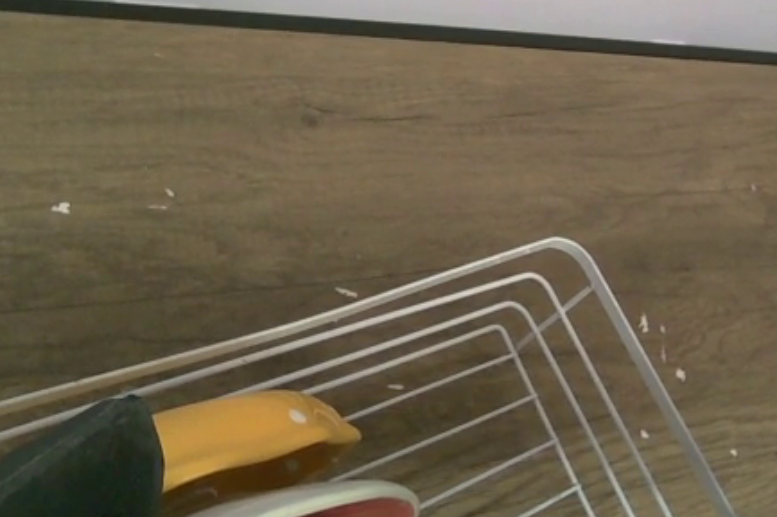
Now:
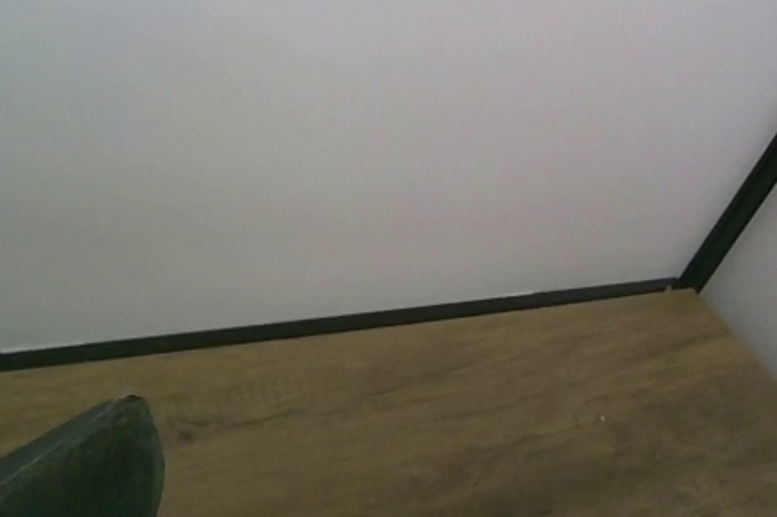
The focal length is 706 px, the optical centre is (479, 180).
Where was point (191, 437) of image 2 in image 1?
[315, 122]
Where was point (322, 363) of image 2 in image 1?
[456, 73]
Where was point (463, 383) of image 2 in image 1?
[608, 122]
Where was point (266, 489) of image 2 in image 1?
[393, 190]
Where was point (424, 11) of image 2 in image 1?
out of view
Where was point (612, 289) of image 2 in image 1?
[774, 58]
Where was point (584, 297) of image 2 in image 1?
[742, 59]
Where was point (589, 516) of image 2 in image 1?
[730, 281]
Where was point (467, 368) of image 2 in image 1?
[612, 108]
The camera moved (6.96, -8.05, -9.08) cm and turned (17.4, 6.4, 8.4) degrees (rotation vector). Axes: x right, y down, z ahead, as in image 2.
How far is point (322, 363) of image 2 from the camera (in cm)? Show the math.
Same point in image 1: (456, 73)
Lens distortion: small
With the camera's turn undone = (456, 73) rotated by (-17.4, -6.4, -8.4) degrees = (376, 299)
Parallax in y = 299 − 363 = -64 px
Pixels from centre = 299 − 180 = 119 px
Depth = (focal length × move down − pixels from centre × move ahead) ÷ parallax = (706 × (-8.05) − 119 × (-9.08)) ÷ (-64) = (-5683.3 − (-1080.52)) ÷ (-64) = -4602.78 ÷ (-64) = 71.9 cm
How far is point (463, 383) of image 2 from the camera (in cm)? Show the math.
Same point in image 1: (608, 122)
Lens distortion: small
With the camera's turn undone = (608, 122) rotated by (-17.4, -6.4, -8.4) degrees = (535, 325)
Parallax in x = 535 − 463 = 72 px
Pixels from centre = 535 − 479 = 56 px
Depth = (focal length × move right − pixels from centre × move ahead) ÷ parallax = (706 × 6.96 − 56 × (-9.08)) ÷ 72 = (4913.76 − (-508.48)) ÷ 72 = 5422.24 ÷ 72 = 75.3 cm
